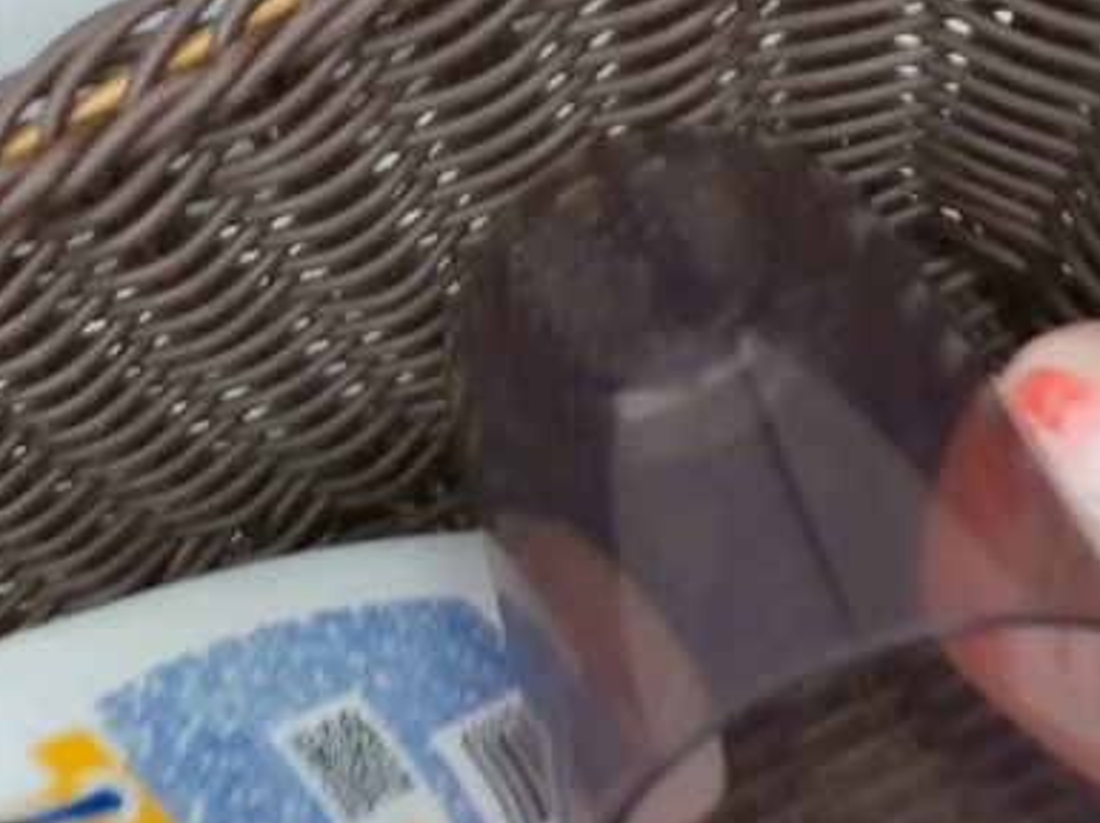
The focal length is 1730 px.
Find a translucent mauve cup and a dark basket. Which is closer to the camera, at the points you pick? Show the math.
Translucent mauve cup: pixel (761, 495), depth ≈ 18.4 cm
Dark basket: pixel (92, 347), depth ≈ 22.4 cm
Depths: 18.4 < 22.4
Closer: translucent mauve cup
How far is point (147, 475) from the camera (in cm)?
24.9
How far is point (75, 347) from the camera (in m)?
0.223
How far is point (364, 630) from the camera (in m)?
0.211
